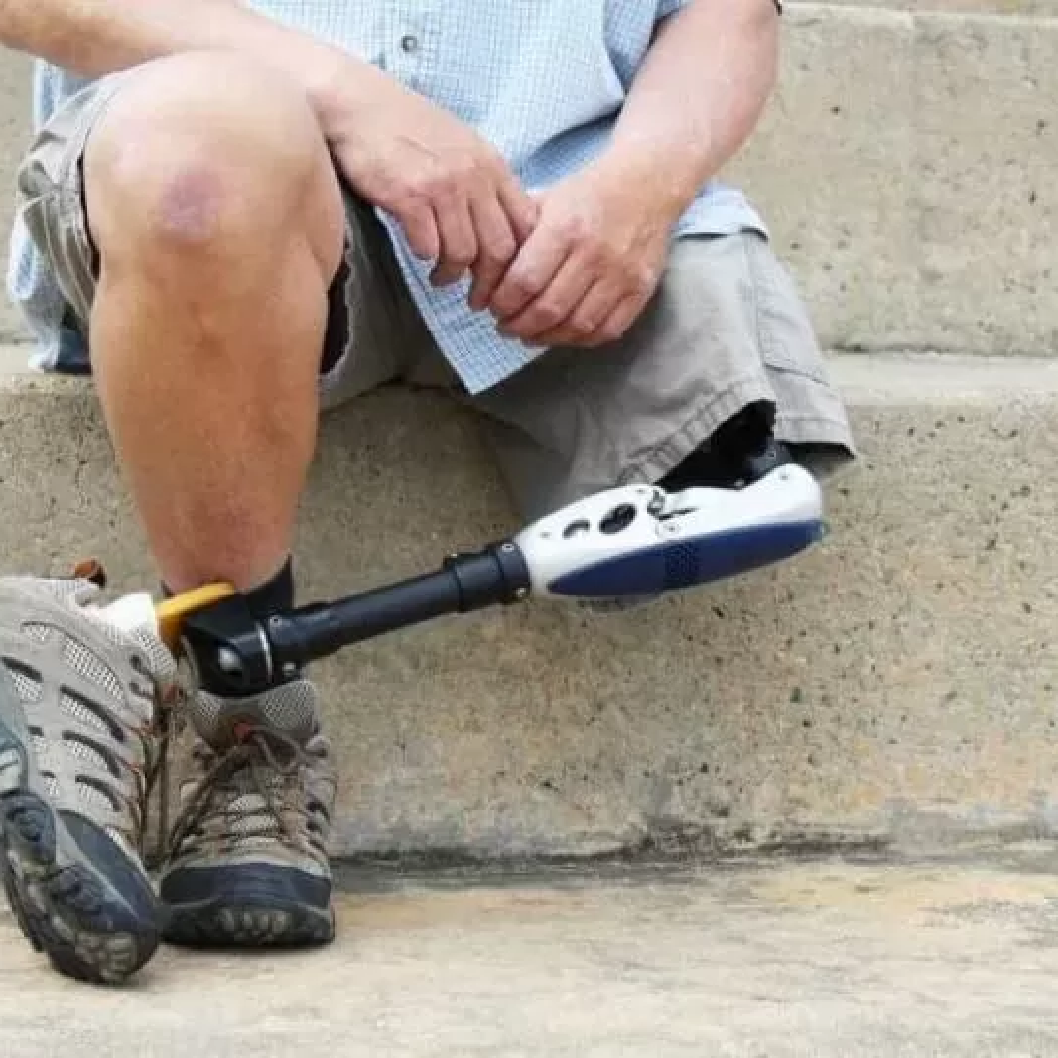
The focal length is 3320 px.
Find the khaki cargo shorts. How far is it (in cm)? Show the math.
Position in the image: (562, 392)
Edge pixels: (26, 219), (848, 427)
Apparent size = √((848 - 26)² + (427 - 219)²) = 848 px
Actual size ≈ 57.8 cm
Distance = focal length · actual size / apparent size = 3320 · 57.8 / 848 = 226.3 cm
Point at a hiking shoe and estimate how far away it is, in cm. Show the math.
Position in the image: (52, 755)
Edge pixels: (8, 580), (112, 981)
Apparent size = √((112 - 8)² + (981 - 580)²) = 414 px
Actual size ≈ 24.9 cm
Distance = focal length · actual size / apparent size = 3320 · 24.9 / 414 = 199.7 cm
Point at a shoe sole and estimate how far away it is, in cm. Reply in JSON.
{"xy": [24, 822], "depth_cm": 193.4}
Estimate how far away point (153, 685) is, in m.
2.07
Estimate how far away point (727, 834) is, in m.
2.41
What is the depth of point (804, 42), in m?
2.81
